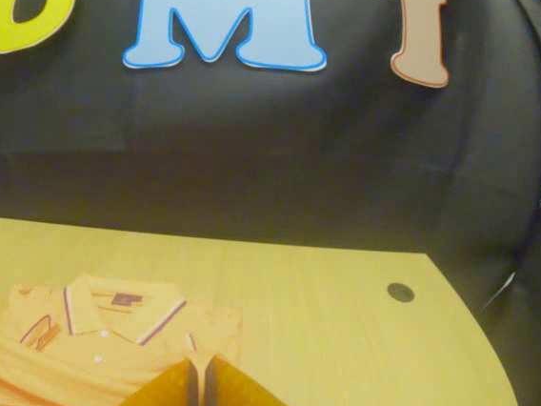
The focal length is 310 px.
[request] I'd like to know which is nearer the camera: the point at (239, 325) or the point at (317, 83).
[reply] the point at (239, 325)
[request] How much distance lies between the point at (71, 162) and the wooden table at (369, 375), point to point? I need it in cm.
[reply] around 63.3 centimeters
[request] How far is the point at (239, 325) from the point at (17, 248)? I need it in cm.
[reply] around 45.0 centimeters
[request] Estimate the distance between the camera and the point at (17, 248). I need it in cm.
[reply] around 42.0 centimeters
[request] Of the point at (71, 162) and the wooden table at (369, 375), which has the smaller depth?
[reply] the wooden table at (369, 375)
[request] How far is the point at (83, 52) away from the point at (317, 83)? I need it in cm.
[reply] around 41.9 centimeters
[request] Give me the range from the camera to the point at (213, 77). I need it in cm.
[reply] around 46.2 centimeters
